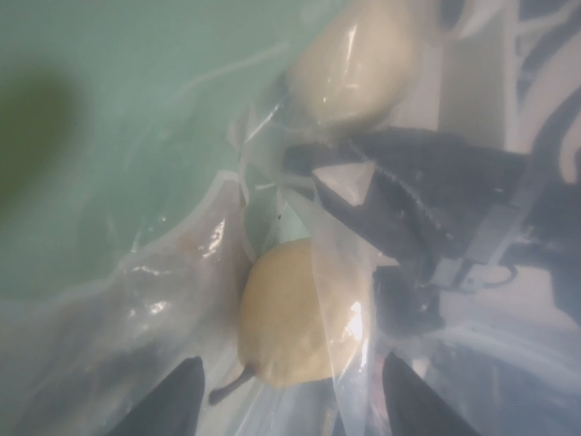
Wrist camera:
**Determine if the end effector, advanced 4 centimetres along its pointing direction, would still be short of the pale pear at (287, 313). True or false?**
false

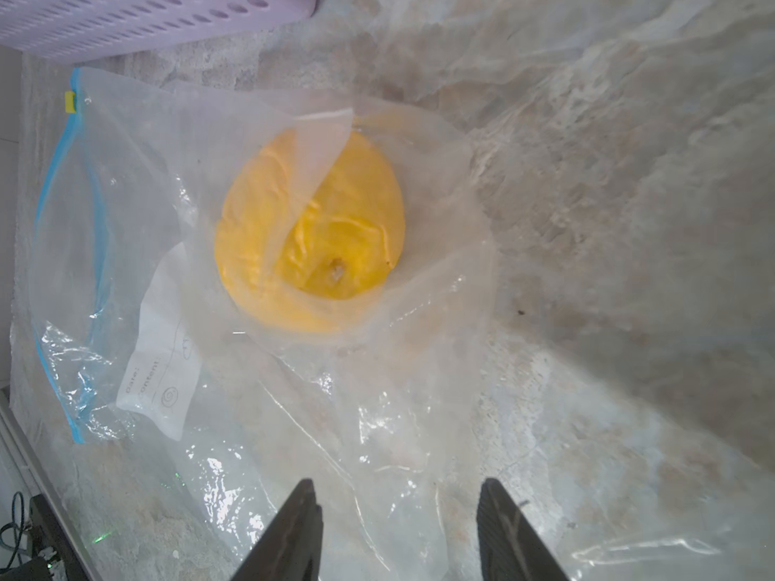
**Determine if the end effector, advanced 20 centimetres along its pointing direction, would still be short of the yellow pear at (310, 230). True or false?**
false

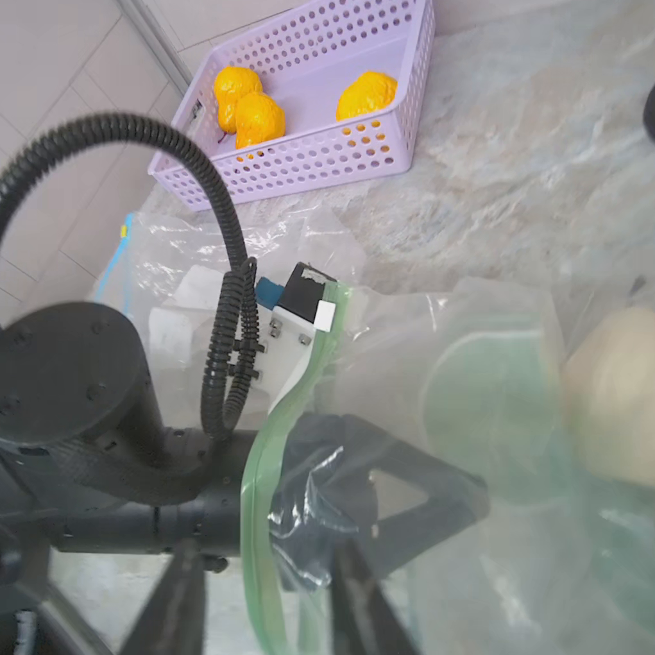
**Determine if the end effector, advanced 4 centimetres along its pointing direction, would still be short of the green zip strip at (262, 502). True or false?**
true

